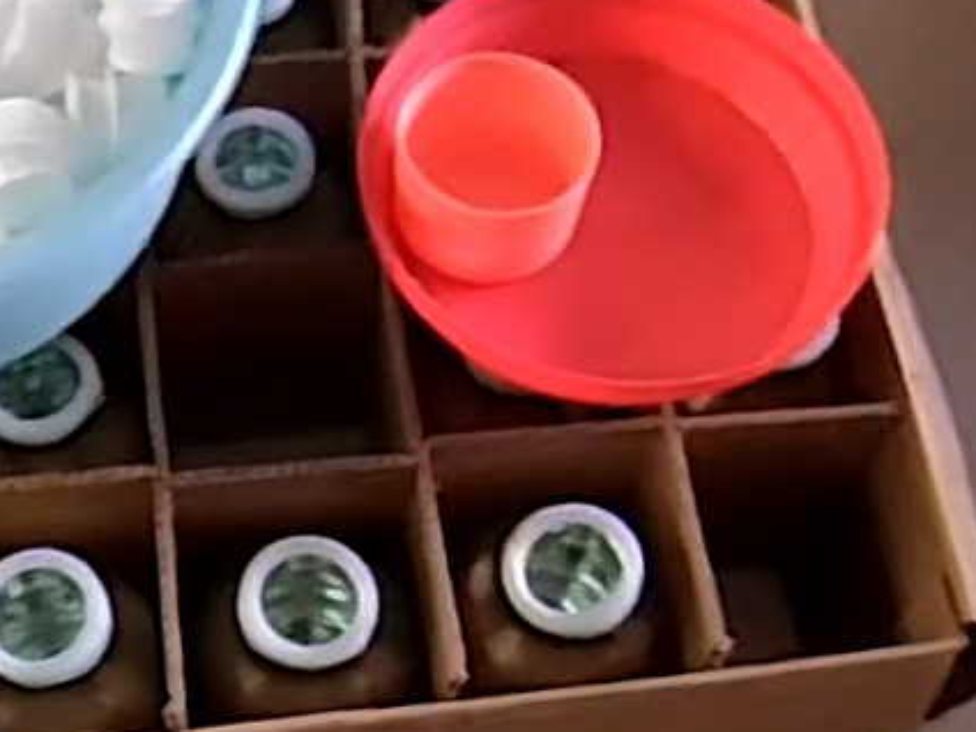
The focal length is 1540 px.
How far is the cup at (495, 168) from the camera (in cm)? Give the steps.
Edges: (495, 51), (495, 285)
Physical span ≈ 11.0 cm
Apparent span = 285 - 51 = 234 px
Depth = focal length × physical span / apparent span = 1540 × 11.0 / 234 = 72.4 cm
